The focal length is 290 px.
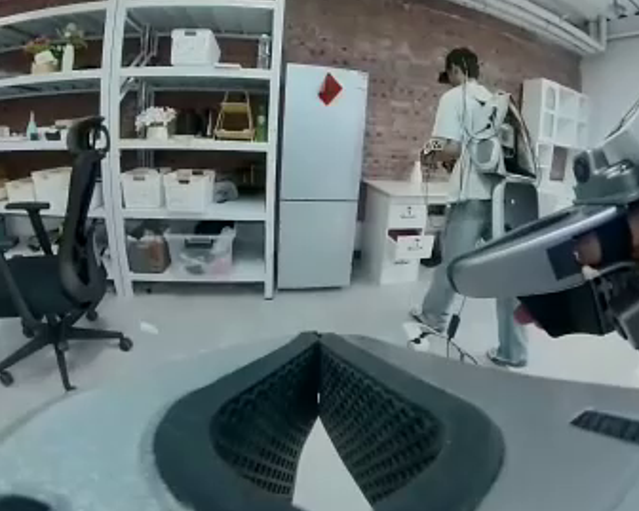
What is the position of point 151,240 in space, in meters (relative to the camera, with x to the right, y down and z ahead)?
(-1.052, -0.060, 1.656)

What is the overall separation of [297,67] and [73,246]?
1.48 meters

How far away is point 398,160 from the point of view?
2.46 meters

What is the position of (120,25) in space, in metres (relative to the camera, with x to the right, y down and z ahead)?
(-1.165, -1.254, 1.091)

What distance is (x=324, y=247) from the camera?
196.7cm

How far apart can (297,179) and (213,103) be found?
956 mm

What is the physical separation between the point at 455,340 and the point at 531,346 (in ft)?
1.66

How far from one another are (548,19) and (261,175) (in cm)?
320.5

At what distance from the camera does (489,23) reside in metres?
2.07

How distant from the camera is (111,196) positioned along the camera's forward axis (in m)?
1.49

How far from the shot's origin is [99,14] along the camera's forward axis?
1.07 metres

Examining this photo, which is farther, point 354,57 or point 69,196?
point 354,57

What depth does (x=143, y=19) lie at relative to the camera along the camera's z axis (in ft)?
4.18

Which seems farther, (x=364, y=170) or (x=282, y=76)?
(x=364, y=170)

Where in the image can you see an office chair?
(58, 261)

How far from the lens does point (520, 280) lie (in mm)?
146

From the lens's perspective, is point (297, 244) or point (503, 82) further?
point (503, 82)

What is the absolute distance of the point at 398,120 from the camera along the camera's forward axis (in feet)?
7.57
